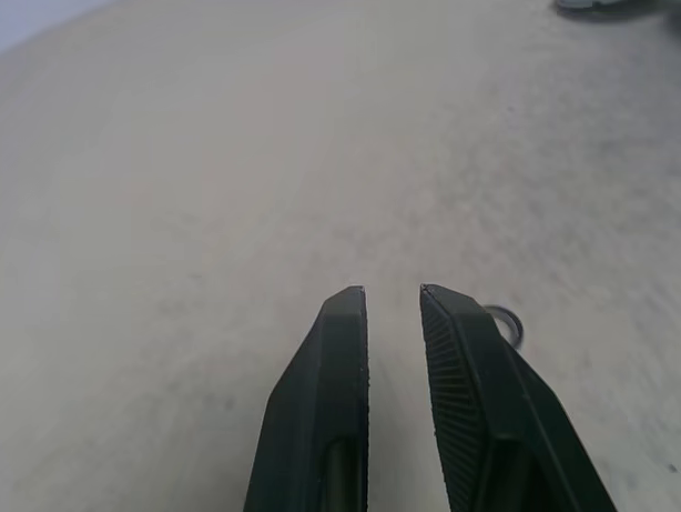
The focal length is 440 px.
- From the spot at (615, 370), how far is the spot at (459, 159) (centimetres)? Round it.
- Straight line: 11 centimetres.
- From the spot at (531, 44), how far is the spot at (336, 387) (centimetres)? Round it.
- Straight line: 26 centimetres.
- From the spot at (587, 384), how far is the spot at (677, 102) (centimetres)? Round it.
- Straight line: 15 centimetres.
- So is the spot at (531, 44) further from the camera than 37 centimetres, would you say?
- No.
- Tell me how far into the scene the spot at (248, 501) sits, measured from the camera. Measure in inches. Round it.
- Depth: 2 inches.
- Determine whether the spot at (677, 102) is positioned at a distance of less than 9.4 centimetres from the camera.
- No.
